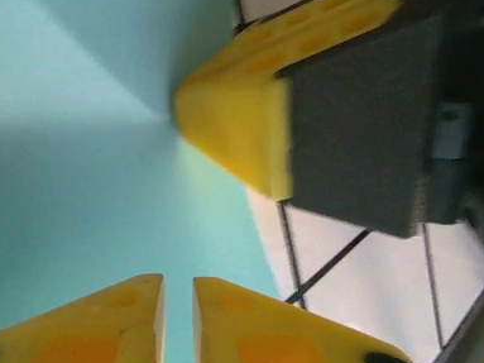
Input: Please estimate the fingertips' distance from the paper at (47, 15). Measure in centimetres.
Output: 7.2
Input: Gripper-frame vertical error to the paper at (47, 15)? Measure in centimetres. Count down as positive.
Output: -4.1
